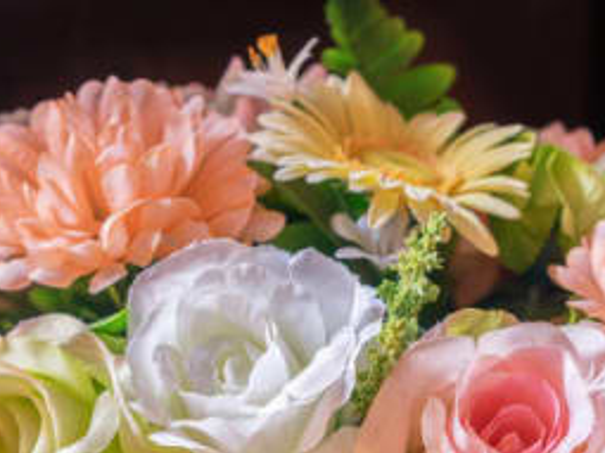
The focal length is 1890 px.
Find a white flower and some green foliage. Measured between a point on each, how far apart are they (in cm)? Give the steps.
White flower: pixel (250, 361), depth ≈ 53.8 cm
Green foliage: pixel (404, 304), depth ≈ 54.2 cm
Gap across the image ≈ 4.7 cm
Depth gap = 54.2 − 53.8 = 0.4 cm
Distance = √(gap across the image² + depth gap²) = √(4.7² + 0.4²) = 4.7 cm
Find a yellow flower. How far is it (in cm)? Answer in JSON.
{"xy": [392, 155], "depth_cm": 66.5}
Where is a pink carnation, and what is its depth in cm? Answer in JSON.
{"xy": [107, 188], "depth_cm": 61.2}
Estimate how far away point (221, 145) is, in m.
0.64
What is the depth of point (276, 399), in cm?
51.7
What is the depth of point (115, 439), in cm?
54.4
